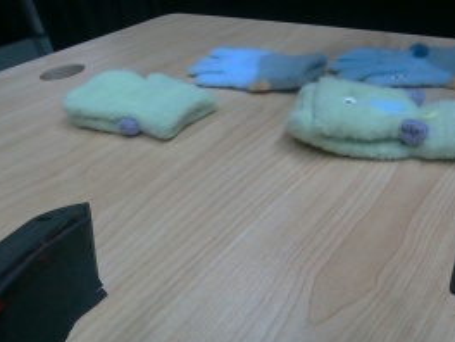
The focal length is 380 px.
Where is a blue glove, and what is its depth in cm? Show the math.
Location: (254, 69)
Endpoints: (190, 69), (324, 69)
Size in pixels = 324 − 190 = 134 px
True size ≈ 12.9 cm
Distance = focal length × true size ÷ size in pixels = 380 × 12.9 ÷ 134 = 36.6 cm
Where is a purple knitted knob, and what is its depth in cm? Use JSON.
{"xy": [412, 128], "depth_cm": 21.5}
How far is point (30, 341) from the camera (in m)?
0.067
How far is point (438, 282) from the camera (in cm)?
15.4
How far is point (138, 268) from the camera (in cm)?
17.5
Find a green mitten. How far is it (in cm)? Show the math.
Location: (126, 104)
Endpoints: (66, 97), (212, 111)
Size in pixels = √((212 − 66)² + (111 − 97)²) = 147 px
True size ≈ 11.6 cm
Distance = focal length × true size ÷ size in pixels = 380 × 11.6 ÷ 147 = 30.0 cm
